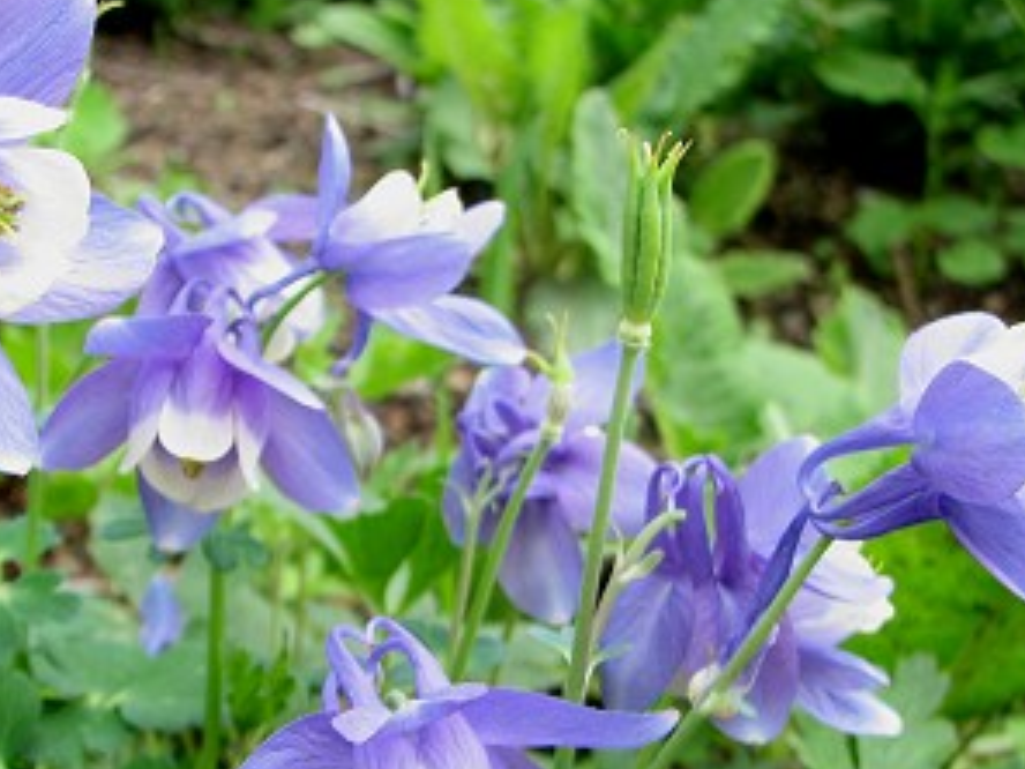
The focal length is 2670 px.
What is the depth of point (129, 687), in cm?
40.5
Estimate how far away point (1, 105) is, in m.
0.29
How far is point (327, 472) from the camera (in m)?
0.36
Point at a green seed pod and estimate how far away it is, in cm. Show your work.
Location: (645, 226)
Edge pixels: (638, 334), (663, 136)
Size in the image = sqrt((663 - 638)**2 + (334 - 136)**2) = 200 px
Physical size ~ 2.3 cm
Distance = focal length * physical size / size in the image = 2670 * 2.3 / 200 = 30.7 cm
